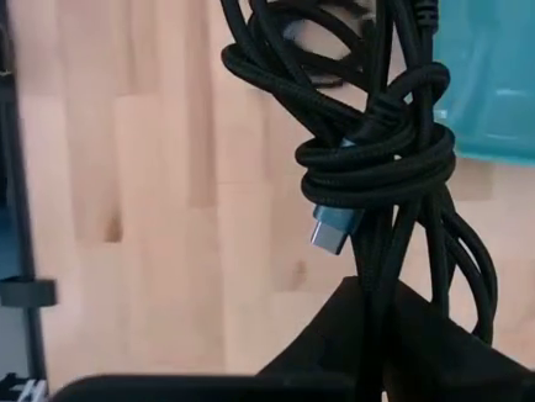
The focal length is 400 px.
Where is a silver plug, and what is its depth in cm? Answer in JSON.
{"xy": [330, 232], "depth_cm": 9.3}
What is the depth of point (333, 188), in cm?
8.9
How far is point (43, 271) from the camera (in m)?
0.374
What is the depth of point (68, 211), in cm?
36.3
